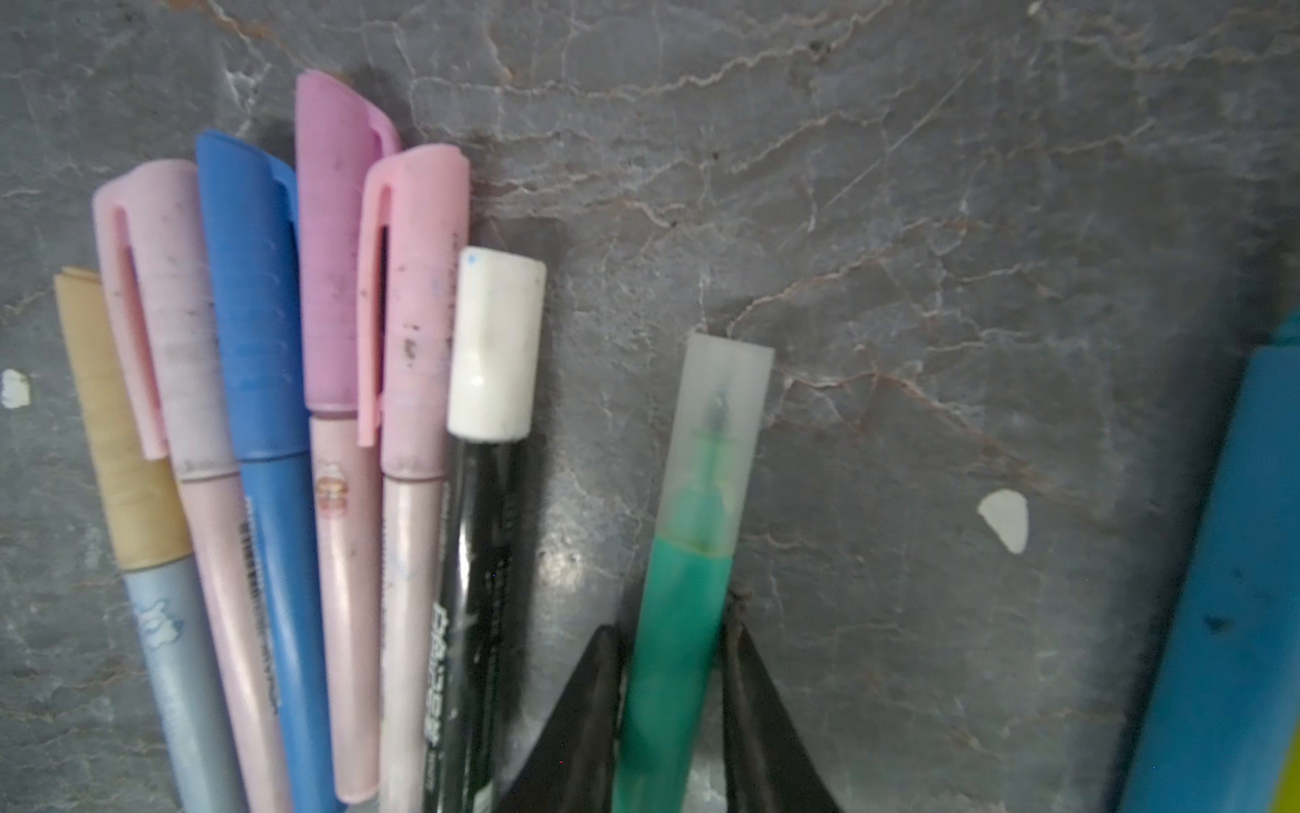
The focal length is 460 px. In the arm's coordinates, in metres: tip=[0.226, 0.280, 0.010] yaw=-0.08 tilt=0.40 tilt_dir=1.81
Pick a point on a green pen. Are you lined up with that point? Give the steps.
Green pen: at (675, 669)
Where the gripper would land: (661, 653)
Offset right in the picture ≈ 0.004 m
Offset up in the picture ≈ 0.003 m
Picture right, in the arm's axes = (cos(yaw), sin(yaw)) = (cos(-0.08), sin(-0.08)) = (0.997, -0.080)
Picture up, in the arm's axes = (-sin(yaw), cos(yaw)) = (0.080, 0.997)
Move = offset right × picture right + offset up × picture up = 0.004 × (0.997, -0.080) + 0.003 × (0.080, 0.997) = (0.004, 0.003) m
New position = tip + move = (0.226, 0.280) + (0.004, 0.003) = (0.230, 0.283) m
Length of the move = √(0.004² + 0.003²) = 0.005 m
Lined up (within 0.02 m)? 0.005 < 0.02, so yes
